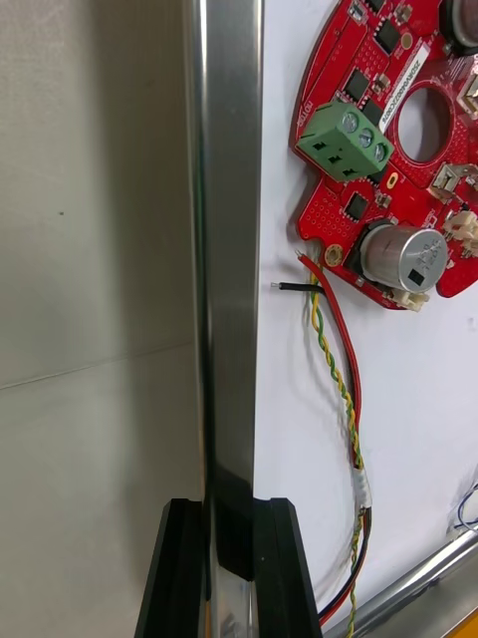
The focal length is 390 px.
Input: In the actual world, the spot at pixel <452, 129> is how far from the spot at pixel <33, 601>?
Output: approximately 22.0 cm
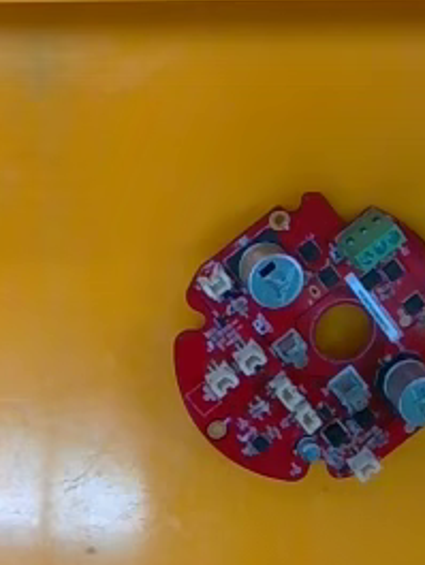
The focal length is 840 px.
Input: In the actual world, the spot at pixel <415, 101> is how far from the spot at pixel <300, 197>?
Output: approximately 4.4 cm
